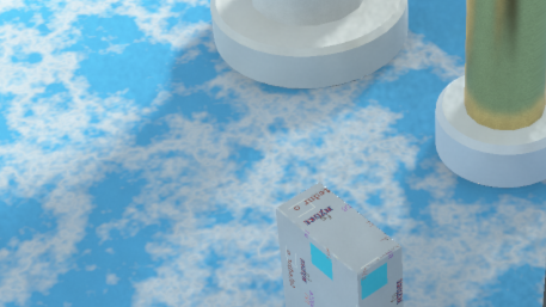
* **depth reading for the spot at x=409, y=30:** 0.938 m
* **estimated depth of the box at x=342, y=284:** 0.653 m
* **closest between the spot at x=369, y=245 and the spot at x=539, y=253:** The spot at x=369, y=245
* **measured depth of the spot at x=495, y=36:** 0.750 m
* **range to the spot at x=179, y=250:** 0.786 m
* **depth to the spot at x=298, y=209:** 0.672 m
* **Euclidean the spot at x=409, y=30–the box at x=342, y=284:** 0.330 m
